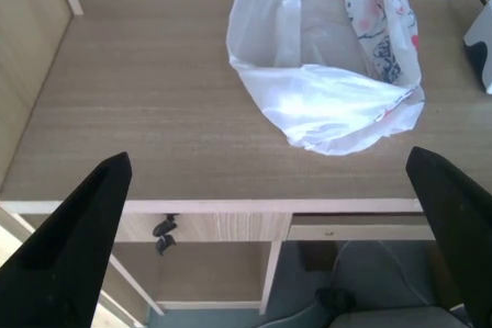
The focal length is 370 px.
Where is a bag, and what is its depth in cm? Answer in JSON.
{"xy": [323, 43], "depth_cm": 48.9}
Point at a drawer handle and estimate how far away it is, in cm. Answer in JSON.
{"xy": [166, 226], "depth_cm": 40.4}
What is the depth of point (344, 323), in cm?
94.2
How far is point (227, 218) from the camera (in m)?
0.426
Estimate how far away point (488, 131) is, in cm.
41.6
